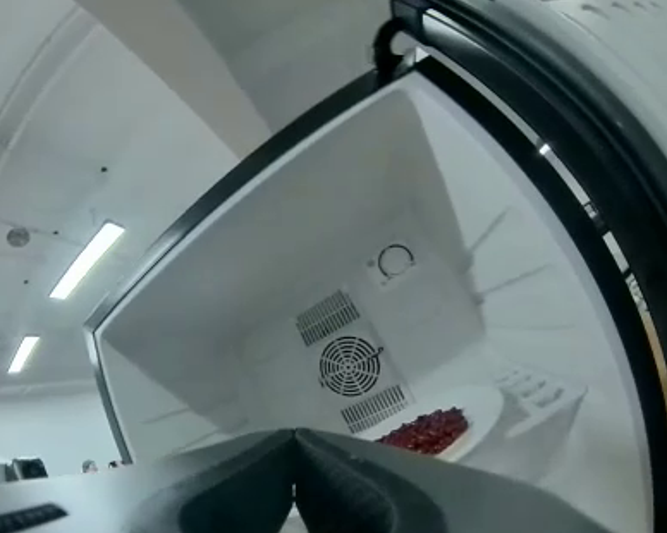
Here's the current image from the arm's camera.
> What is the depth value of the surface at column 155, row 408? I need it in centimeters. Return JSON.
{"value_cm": 20.6}
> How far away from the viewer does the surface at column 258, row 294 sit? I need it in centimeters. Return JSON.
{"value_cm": 30.5}
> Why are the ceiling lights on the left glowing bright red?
They're glowing white, not red.
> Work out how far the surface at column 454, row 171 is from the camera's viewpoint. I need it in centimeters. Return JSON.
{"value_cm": 17.6}
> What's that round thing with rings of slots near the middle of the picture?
It looks like a fan grille on the back wall of the fridge.
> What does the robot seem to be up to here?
Reaching into an open mini fridge, perhaps to place or fetch a plate of food.
